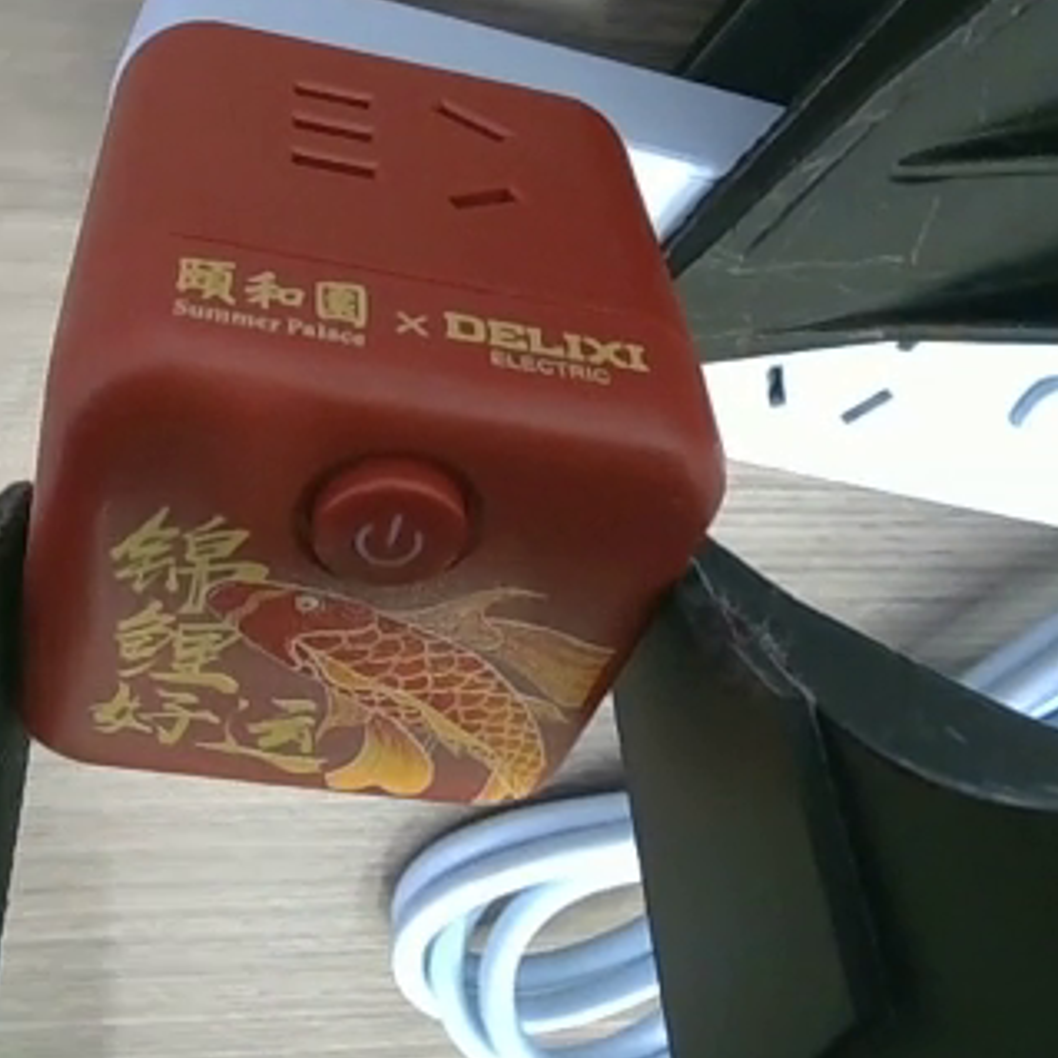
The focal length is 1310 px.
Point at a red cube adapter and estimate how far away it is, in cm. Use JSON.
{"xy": [379, 465], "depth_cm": 10.2}
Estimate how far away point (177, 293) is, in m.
0.101
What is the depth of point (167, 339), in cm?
9.7
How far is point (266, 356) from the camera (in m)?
0.099
